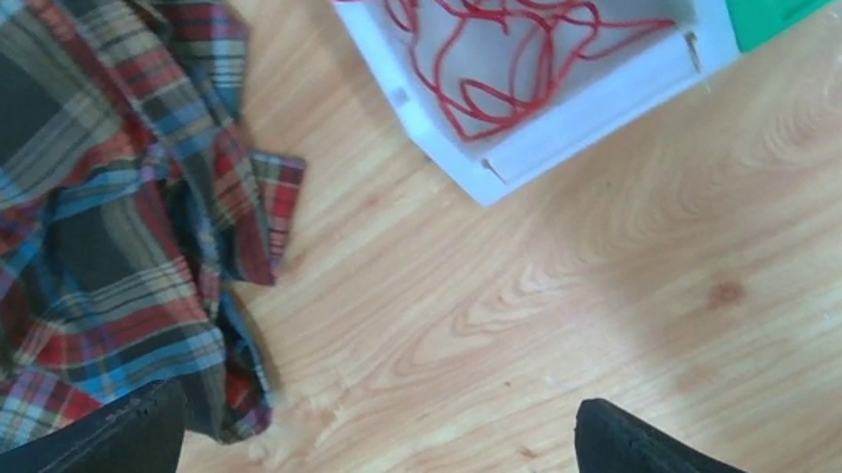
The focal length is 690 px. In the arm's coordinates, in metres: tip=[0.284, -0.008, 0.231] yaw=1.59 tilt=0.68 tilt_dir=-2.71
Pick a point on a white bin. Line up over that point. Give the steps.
White bin: at (599, 109)
Where the gripper would land: (516, 249)
Gap right in the picture ≈ 0.036 m
Gap up in the picture ≈ 0.067 m
Picture right, in the arm's axes = (cos(yaw), sin(yaw)) = (cos(1.59), sin(1.59)) = (-0.019, 1.000)
Picture up, in the arm's axes = (-sin(yaw), cos(yaw)) = (-1.000, -0.019)
Move = gap right · picture right + gap up · picture up = 0.036 · (-0.019, 1.000) + 0.067 · (-1.000, -0.019) = (-0.068, 0.035) m
New position = tip + move = (0.284, -0.008) + (-0.068, 0.035) = (0.216, 0.027) m
Length of the move = √((-0.068)² + 0.035²) = 0.076 m
Lined up already (within 0.02 m)? 0.076 ≥ 0.02, so no
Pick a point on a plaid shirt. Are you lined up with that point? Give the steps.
Plaid shirt: at (45, 198)
Where the gripper would land: (516, 249)
Gap right in the picture ≈ -0.219 m
Gap up in the picture ≈ 0.023 m
Picture right, in the arm's axes = (cos(yaw), sin(yaw)) = (cos(1.59), sin(1.59)) = (-0.019, 1.000)
Picture up, in the arm's axes = (-sin(yaw), cos(yaw)) = (-1.000, -0.019)
Move = gap right · picture right + gap up · picture up = -0.219 · (-0.019, 1.000) + 0.023 · (-1.000, -0.019) = (-0.019, -0.219) m
New position = tip + move = (0.284, -0.008) + (-0.019, -0.219) = (0.265, -0.227) m
Length of the move = √((-0.019)² + (-0.219)²) = 0.220 m
Lined up (within 0.02 m)? 0.220 ≥ 0.02, so no
